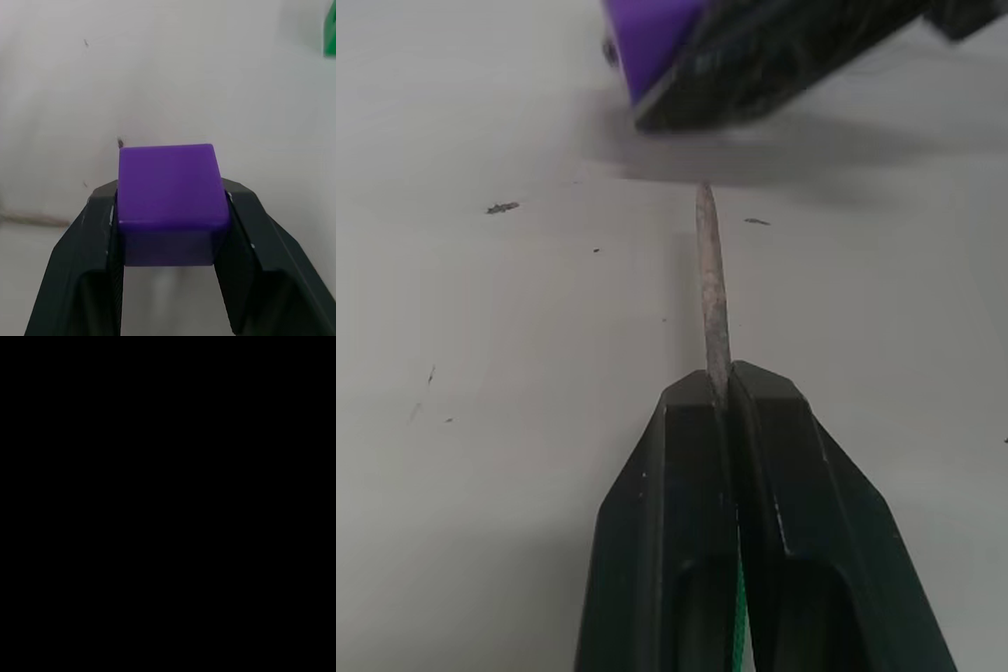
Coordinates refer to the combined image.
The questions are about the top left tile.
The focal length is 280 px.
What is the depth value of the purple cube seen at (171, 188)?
Its depth is about 7.4 cm.
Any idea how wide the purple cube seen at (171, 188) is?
2.8 cm, roughly.
